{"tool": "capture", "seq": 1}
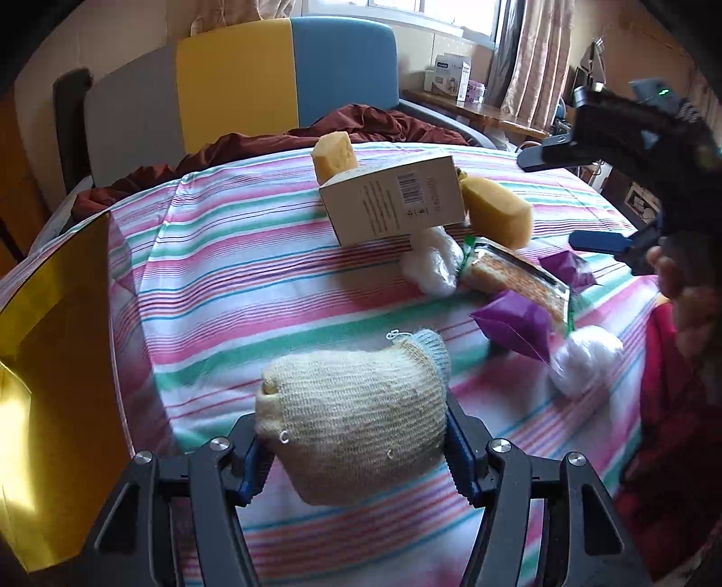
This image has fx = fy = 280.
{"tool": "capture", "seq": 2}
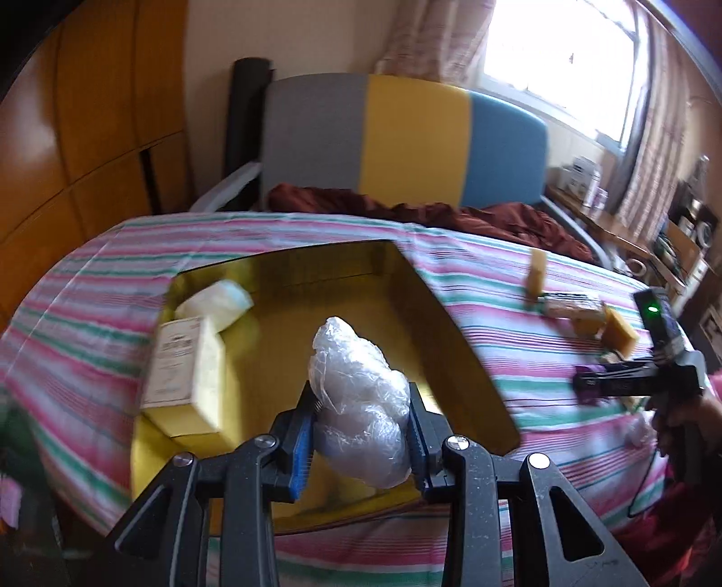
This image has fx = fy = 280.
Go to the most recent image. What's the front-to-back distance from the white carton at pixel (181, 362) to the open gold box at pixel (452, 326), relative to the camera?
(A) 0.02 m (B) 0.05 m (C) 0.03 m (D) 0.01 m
B
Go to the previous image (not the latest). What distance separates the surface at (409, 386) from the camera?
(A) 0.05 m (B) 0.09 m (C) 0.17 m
B
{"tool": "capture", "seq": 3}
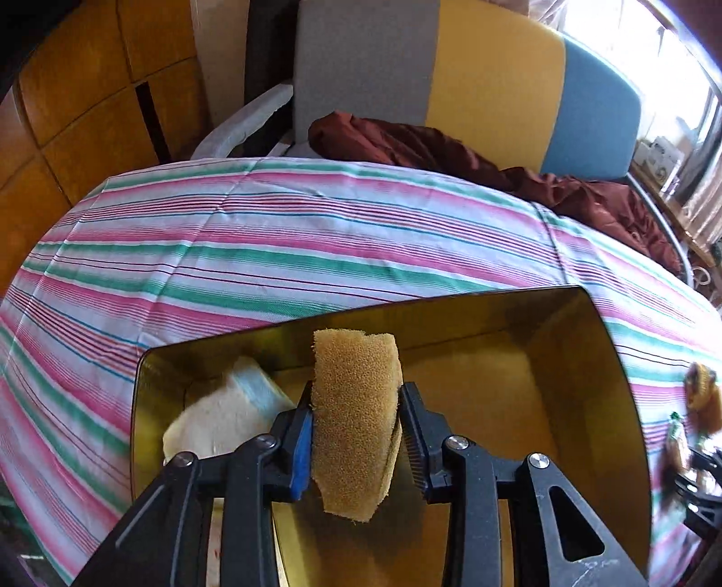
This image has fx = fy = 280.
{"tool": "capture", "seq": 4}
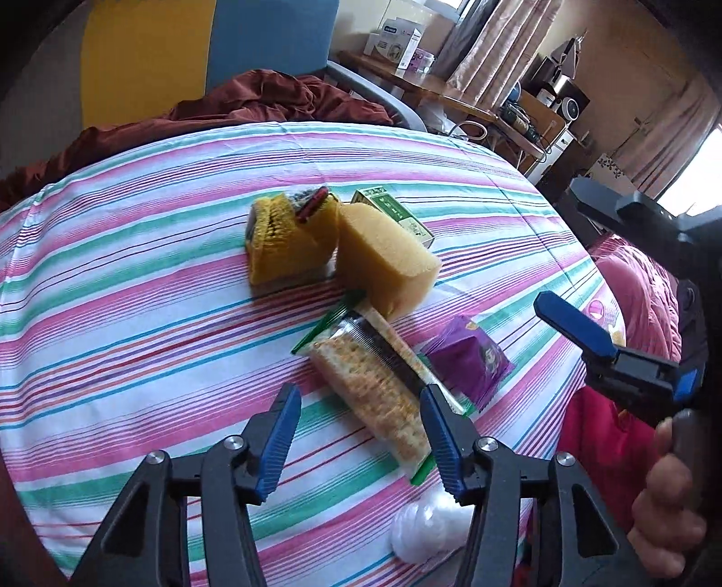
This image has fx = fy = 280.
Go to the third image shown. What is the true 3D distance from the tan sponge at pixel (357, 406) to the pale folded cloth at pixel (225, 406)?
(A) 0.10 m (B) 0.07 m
B
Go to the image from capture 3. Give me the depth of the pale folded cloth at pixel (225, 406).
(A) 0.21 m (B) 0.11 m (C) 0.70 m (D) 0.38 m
B
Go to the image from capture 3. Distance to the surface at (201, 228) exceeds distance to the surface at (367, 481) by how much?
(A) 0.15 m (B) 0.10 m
A
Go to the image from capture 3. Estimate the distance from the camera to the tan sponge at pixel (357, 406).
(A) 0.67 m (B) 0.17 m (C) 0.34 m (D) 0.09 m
D
